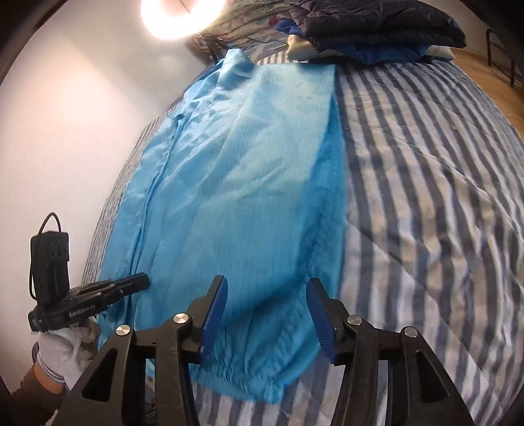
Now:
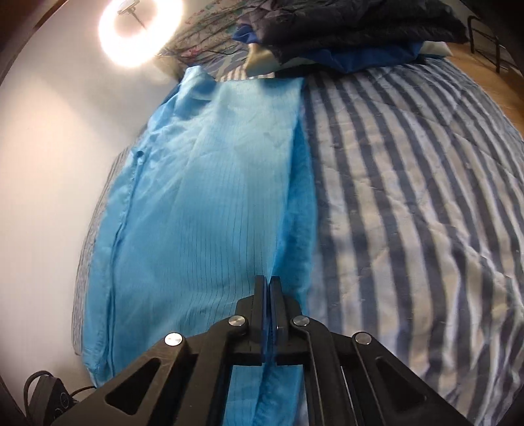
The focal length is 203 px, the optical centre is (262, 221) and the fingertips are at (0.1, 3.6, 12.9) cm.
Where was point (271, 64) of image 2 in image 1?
[309, 52]
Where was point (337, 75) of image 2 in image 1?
[359, 66]
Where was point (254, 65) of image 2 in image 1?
[294, 52]
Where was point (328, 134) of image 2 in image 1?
[353, 102]
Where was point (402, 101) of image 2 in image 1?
[407, 86]
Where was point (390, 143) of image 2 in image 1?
[396, 109]
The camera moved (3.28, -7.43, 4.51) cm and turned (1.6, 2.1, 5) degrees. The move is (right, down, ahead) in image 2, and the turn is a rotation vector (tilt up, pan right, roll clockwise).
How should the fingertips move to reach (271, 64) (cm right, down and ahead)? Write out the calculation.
In image 1: (309, 52)
Lens distortion: too large to triangulate
Depth ≈ 21.1 cm
Right of the camera ≈ 1.3 cm
Down from the camera ≈ -21.2 cm
Offset = (right, down, depth) - fingertips = (1.3, -21.2, 21.1) - (0.1, 3.6, 12.9) = (1.2, -24.8, 8.2) cm
Between the fingers? no
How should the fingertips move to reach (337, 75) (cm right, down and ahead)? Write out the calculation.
In image 1: (359, 66)
Lens distortion: too large to triangulate
Depth ≈ 20.9 cm
Right of the camera ≈ 10.2 cm
Down from the camera ≈ -19.9 cm
Offset = (right, down, depth) - fingertips = (10.2, -19.9, 20.9) - (0.1, 3.6, 12.9) = (10.1, -23.5, 8.0) cm
Between the fingers? no
